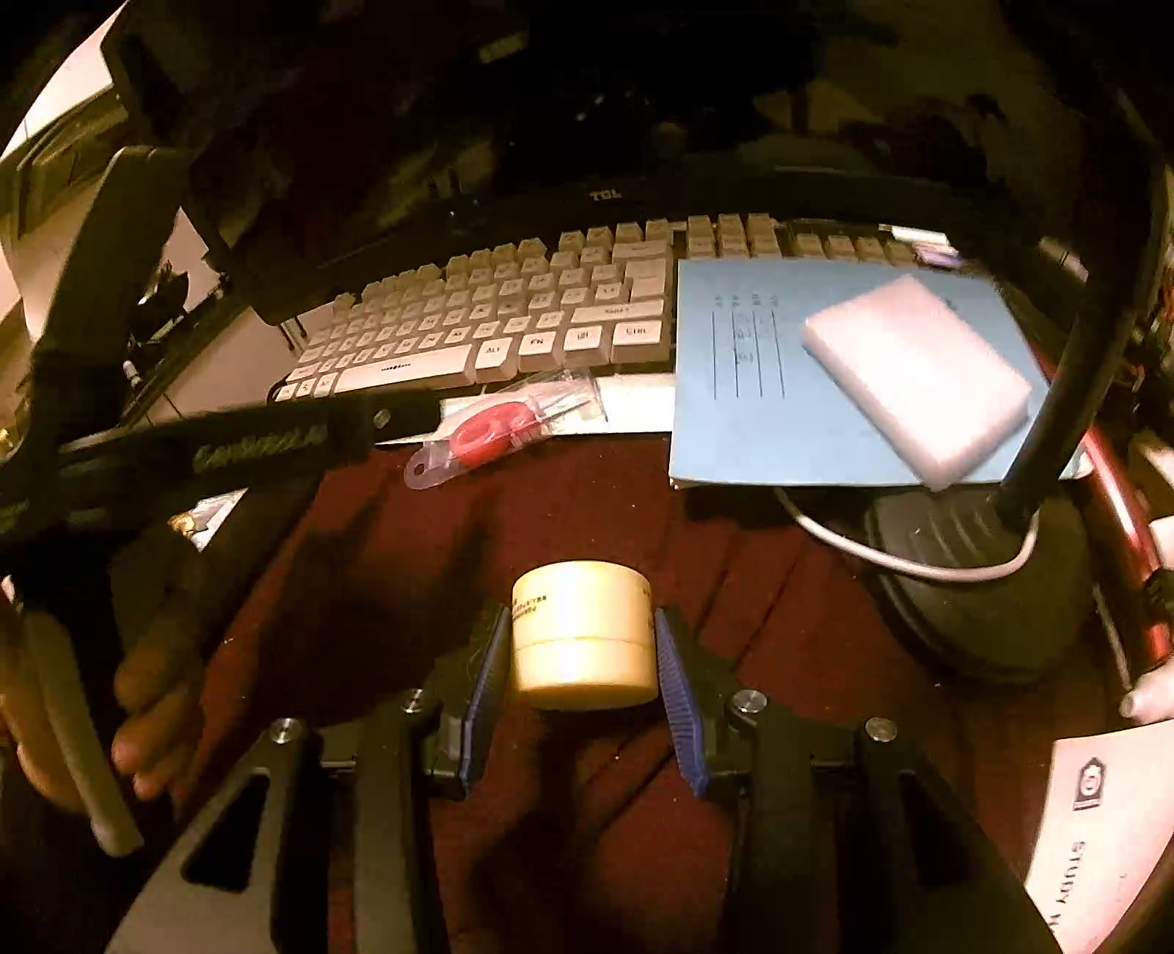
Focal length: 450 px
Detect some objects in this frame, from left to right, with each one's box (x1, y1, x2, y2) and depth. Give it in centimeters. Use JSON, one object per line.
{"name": "white computer keyboard", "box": [276, 214, 913, 401], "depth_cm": 21.6}
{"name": "red tool in packaging", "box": [404, 369, 604, 489], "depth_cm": 19.9}
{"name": "blue paper booklet", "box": [669, 259, 1047, 486], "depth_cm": 14.9}
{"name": "white sponge block", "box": [803, 274, 1031, 490], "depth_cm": 11.4}

